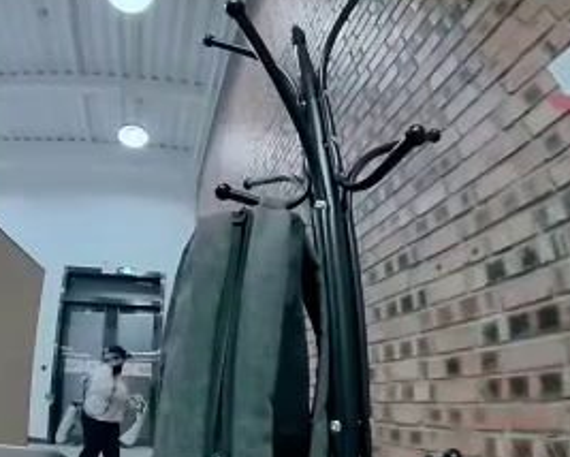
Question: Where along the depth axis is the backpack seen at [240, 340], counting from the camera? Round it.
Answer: 18 cm.

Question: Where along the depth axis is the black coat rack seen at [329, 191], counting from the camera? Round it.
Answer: 40 cm.

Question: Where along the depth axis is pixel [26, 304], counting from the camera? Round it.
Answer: 131 cm.

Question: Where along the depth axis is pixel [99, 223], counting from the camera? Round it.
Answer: 459 cm.

